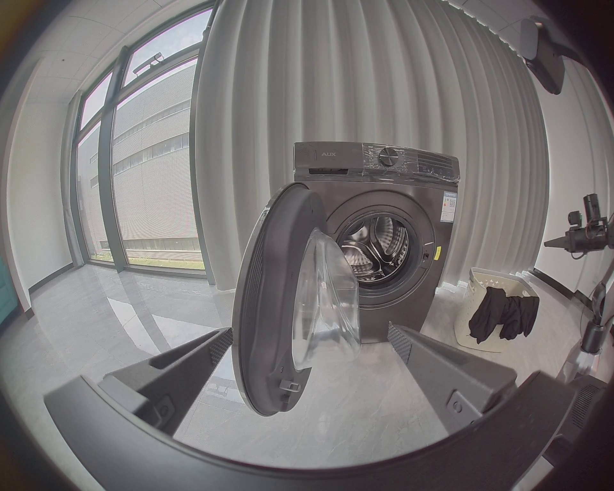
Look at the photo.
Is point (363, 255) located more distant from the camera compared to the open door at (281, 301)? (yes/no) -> yes
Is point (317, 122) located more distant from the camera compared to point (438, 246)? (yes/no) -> yes
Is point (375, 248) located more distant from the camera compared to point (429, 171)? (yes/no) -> yes
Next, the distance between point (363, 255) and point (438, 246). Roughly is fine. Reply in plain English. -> Roughly 40 cm.
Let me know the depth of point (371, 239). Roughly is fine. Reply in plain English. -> That's 82 cm.
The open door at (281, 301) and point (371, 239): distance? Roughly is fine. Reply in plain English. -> About 75 cm, straight-line.
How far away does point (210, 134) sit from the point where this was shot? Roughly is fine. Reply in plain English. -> Estimated at 78 cm.
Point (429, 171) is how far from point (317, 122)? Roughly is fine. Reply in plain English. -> ~65 cm
